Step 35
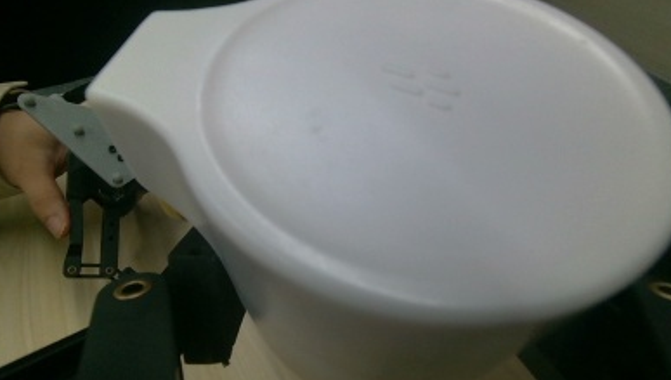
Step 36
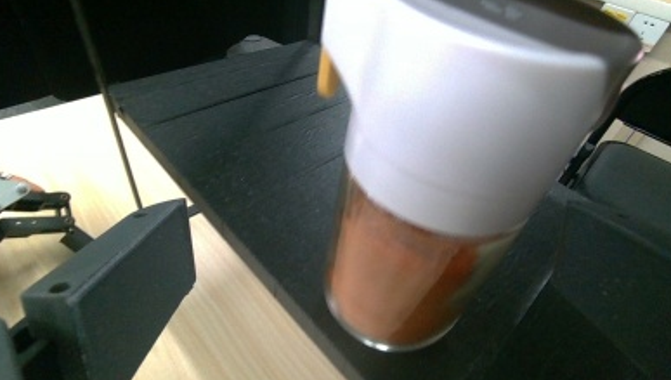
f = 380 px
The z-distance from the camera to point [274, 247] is 0.17 metres.
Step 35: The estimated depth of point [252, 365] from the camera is 0.26 metres.
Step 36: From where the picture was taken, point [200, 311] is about 0.30 metres away.
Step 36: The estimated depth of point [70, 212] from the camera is 0.31 metres.
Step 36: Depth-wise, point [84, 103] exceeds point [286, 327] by 0.18 metres.
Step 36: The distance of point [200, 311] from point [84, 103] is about 0.35 metres.
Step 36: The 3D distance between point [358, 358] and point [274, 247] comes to 0.06 metres.
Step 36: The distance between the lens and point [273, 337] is 0.30 metres.
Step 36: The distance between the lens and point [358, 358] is 0.14 metres.
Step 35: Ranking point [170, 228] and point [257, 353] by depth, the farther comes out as point [170, 228].
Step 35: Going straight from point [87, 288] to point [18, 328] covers 0.05 metres.
